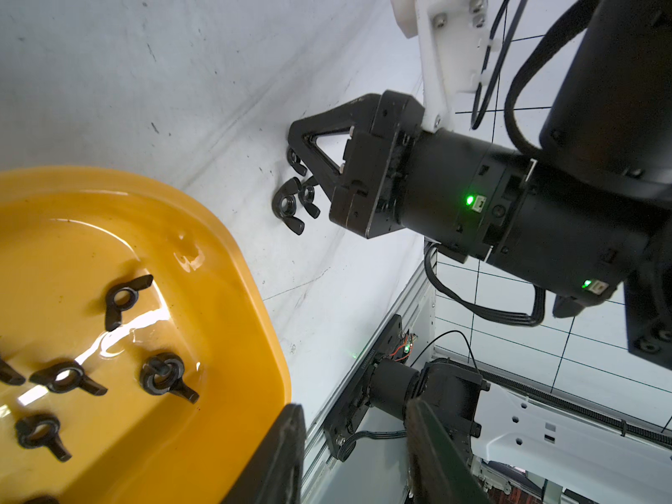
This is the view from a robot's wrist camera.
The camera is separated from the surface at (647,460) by 9.6 inches.
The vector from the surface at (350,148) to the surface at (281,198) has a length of 3.3 inches.
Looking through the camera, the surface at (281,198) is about 8.3 inches away.
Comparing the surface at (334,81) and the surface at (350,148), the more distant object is the surface at (334,81).
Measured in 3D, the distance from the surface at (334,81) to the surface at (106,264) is 8.2 inches.
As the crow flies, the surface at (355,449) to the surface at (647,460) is 12.2 inches.
